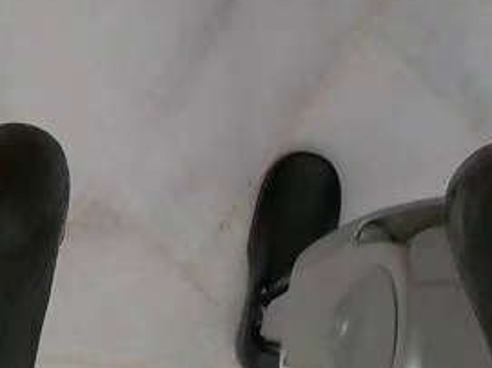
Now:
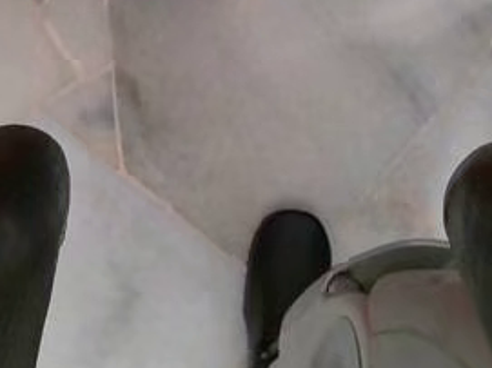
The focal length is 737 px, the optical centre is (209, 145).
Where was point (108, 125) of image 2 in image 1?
out of view
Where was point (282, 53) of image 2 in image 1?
out of view
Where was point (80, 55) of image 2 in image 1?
out of view
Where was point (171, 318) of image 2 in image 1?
[274, 15]
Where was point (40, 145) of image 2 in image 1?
on the gripper
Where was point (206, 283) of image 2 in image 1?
out of view
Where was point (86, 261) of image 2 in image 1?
out of view
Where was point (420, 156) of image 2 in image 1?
out of view
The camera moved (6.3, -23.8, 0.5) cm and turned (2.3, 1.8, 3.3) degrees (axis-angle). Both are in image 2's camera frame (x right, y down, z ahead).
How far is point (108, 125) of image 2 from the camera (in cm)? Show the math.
Same point in image 1: out of view, so can't triangulate
Estimated depth ~ 64.1 cm
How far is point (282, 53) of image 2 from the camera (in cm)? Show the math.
Same point in image 1: out of view, so can't triangulate
Estimated depth ~ 64.2 cm
